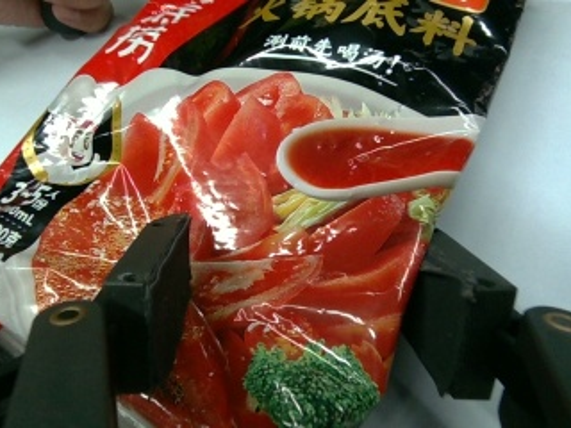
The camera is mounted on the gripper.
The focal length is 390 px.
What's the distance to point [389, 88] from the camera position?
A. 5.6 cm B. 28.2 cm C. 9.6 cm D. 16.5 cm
C
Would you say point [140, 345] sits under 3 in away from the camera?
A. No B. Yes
B
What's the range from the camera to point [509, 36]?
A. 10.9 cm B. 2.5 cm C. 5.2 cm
A
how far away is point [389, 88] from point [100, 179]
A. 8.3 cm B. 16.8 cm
A
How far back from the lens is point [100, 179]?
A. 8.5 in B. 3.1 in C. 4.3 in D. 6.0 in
C
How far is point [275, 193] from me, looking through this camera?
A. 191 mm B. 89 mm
B
